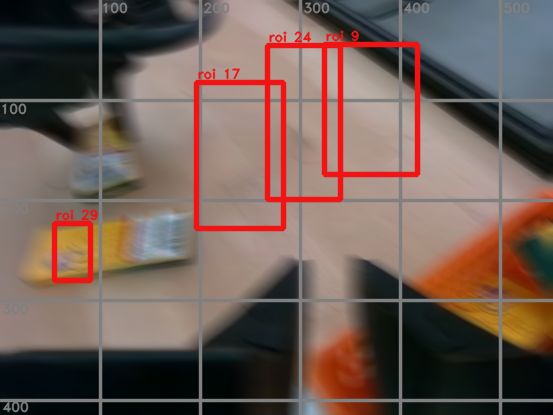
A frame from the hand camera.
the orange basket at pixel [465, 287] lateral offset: 74 mm right
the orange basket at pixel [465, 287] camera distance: 183 mm
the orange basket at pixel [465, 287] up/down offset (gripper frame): 45 mm down
